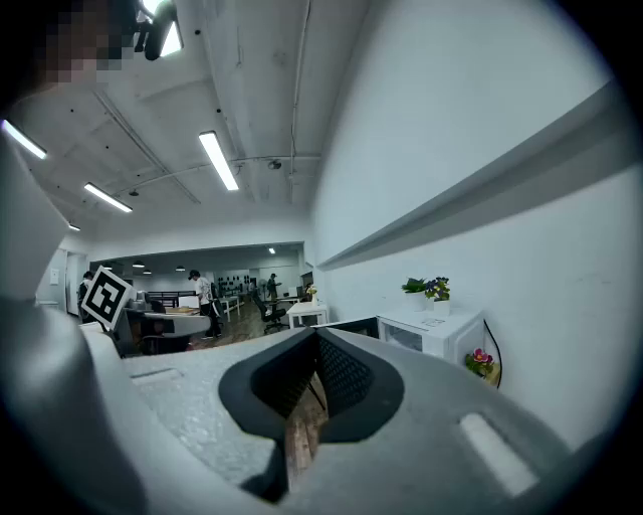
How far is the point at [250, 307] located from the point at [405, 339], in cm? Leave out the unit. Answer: 558
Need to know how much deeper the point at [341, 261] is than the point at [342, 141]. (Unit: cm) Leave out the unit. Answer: 87
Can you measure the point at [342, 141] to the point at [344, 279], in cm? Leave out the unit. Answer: 169
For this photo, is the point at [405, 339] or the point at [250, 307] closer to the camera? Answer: point at [405, 339]
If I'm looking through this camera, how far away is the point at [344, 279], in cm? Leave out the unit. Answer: 211
